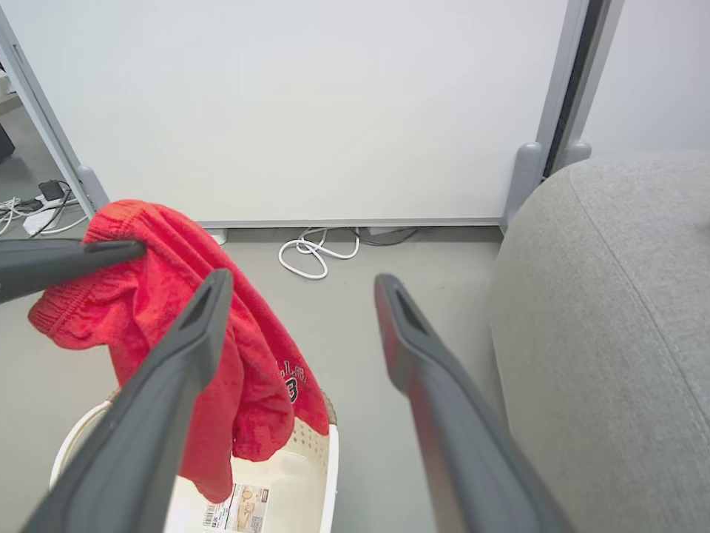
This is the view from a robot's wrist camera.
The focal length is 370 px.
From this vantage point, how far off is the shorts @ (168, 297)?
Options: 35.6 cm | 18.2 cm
18.2 cm

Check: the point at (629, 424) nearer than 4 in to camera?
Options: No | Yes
No

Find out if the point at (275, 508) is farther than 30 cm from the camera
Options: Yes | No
Yes

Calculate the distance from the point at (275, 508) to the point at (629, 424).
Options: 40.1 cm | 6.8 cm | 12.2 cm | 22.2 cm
40.1 cm

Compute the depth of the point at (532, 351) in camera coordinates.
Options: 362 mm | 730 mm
362 mm

